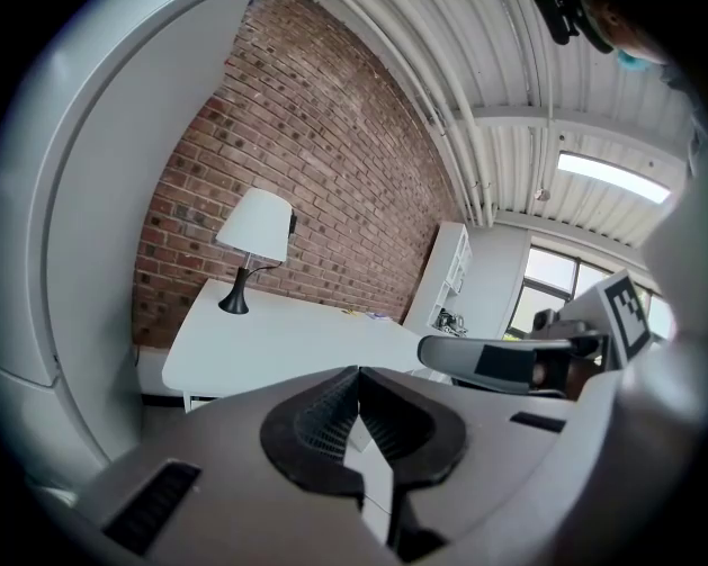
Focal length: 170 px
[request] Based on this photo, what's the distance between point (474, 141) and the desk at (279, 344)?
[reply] Just about 207 centimeters.
